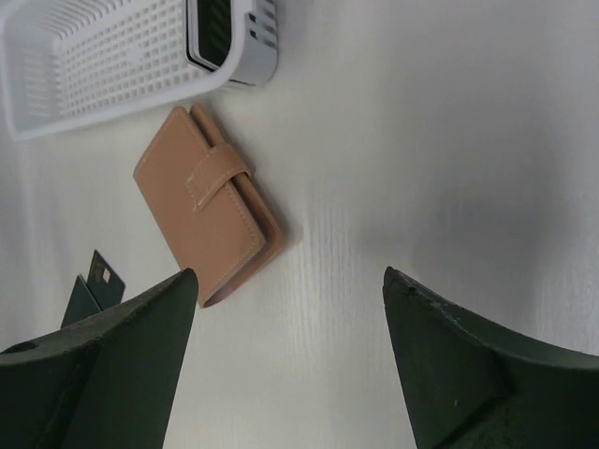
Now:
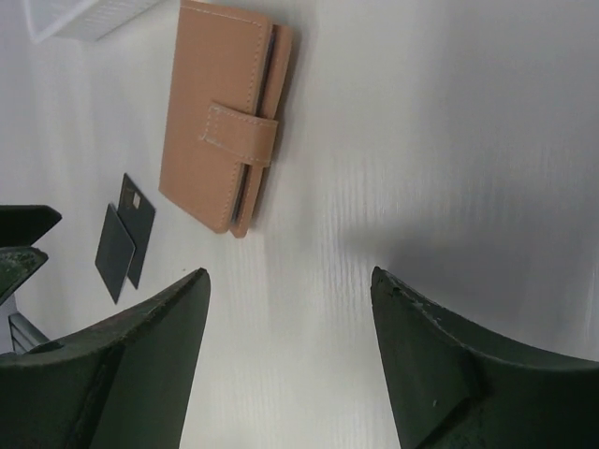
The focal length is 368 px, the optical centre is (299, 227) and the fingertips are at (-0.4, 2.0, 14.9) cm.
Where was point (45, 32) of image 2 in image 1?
[29, 132]
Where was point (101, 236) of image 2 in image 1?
[68, 305]
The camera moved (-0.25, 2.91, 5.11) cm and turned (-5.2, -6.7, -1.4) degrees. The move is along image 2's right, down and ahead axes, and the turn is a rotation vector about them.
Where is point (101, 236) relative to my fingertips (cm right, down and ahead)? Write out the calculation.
Same point in image 1: (68, 305)
Lens distortion: small
Corrected for the turn = (68, 305) rotated by (5.2, 6.7, 1.4) degrees = (125, 262)
Parallax in y = 262 - 236 = 26 px
Pixels from centre = 262 - 227 = 35 px
Depth = (focal length * move down - pixels from centre * move ahead) / parallax = (368 * 2.91 - 35 * 5.11) / 26 = (1070.88 - 178.85) / 26 = 892.03 / 26 = 34.3 cm
Right of the camera ~ -18.6 cm
Down from the camera ~ 0.8 cm
From the fingertips = (right, down, depth) - fingertips = (-18.6, 0.8, 34.3) - (-0.4, 2.0, 14.9) = (-18.2, -1.2, 19.4) cm
If I closed now, would that point be between the fingertips? no
